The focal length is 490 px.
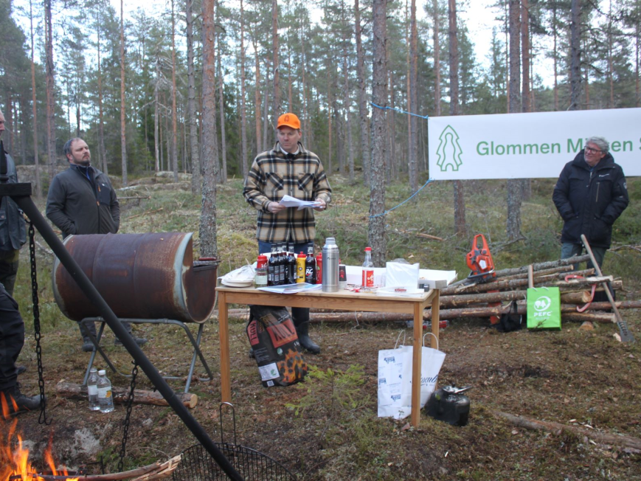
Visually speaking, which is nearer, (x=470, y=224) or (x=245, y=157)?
(x=470, y=224)

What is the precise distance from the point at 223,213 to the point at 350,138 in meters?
16.6

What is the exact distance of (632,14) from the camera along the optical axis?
15.4m

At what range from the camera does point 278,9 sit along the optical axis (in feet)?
79.3

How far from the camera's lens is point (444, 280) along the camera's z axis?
3437 mm

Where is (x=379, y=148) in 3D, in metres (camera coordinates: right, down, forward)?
(0.80, -1.24, 6.62)

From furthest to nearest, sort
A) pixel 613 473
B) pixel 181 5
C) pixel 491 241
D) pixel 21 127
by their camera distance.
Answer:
pixel 21 127 > pixel 181 5 > pixel 491 241 > pixel 613 473

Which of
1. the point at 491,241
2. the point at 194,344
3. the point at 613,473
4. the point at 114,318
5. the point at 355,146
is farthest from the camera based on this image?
the point at 355,146

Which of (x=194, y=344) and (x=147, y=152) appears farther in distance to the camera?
(x=147, y=152)

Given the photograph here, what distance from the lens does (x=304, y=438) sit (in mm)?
3068

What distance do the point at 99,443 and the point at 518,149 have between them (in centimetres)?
623

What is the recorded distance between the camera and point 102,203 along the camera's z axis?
199 inches

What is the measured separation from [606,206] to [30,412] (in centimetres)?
595

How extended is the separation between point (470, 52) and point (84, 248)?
113 feet

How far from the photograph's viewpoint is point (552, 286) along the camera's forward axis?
5.67 meters

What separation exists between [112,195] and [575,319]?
17.1 feet

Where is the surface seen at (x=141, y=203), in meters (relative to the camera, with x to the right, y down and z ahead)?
(-6.57, -1.35, 18.08)

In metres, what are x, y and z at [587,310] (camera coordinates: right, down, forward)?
(2.97, 0.78, 5.41)

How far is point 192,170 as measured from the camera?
58.2 feet

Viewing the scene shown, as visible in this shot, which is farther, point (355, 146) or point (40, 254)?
point (355, 146)

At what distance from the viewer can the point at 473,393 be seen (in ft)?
12.4

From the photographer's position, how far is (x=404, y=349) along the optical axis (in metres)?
3.28

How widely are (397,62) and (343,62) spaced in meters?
3.68
